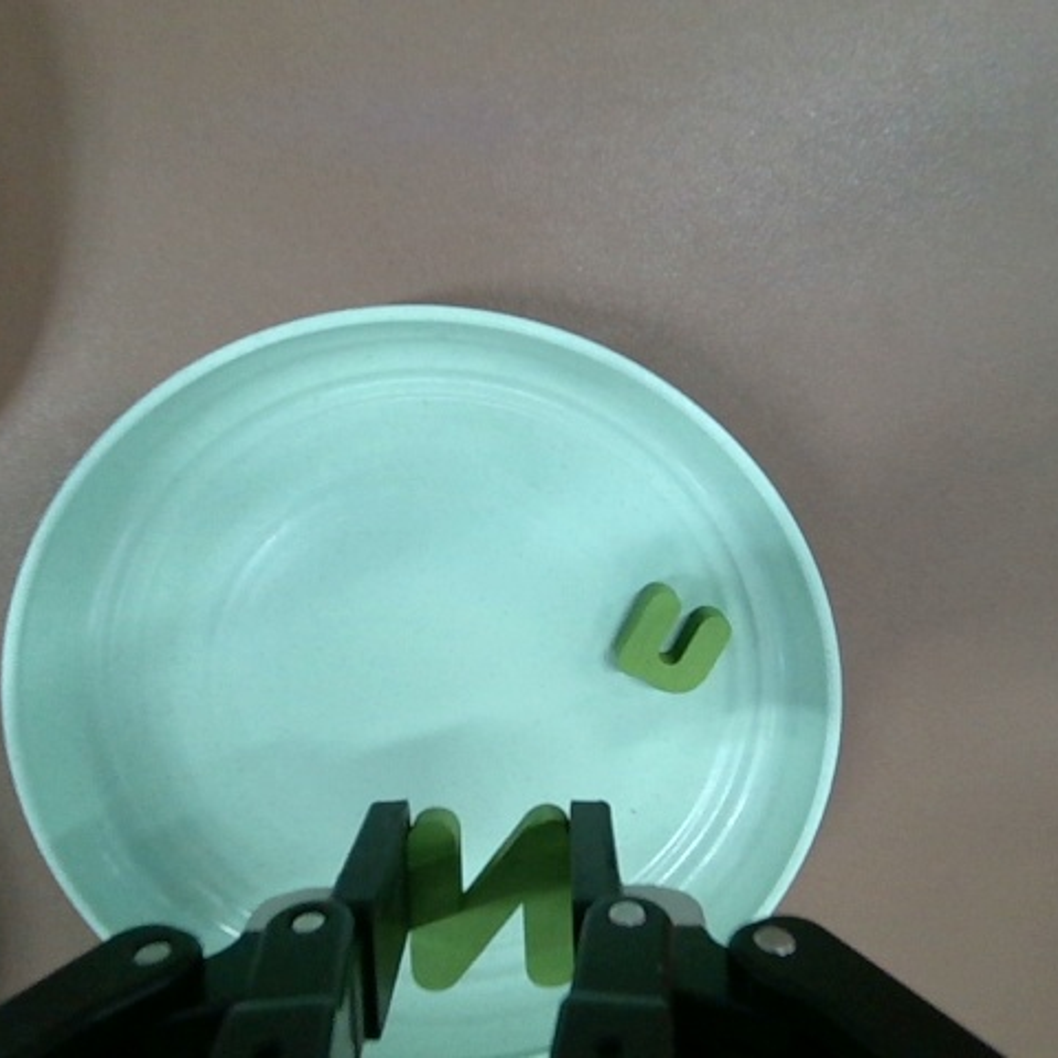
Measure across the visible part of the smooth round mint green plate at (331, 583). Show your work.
Physical size ≈ 18.9 cm
Opposite edges: (7, 634), (829, 616)
Apparent size = √((829 - 7)² + (634 - 616)²) = 822 px
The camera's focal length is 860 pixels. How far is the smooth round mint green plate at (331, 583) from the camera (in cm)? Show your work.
Depth = focal length · physical size / apparent size = 860 · 18.9 / 822 = 19.8 cm
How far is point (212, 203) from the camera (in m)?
0.201
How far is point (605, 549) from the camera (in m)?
0.217
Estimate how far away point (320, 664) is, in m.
0.222
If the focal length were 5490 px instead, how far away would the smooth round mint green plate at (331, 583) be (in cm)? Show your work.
Depth = focal length · physical size / apparent size = 5490 · 18.9 / 822 = 126.2 cm
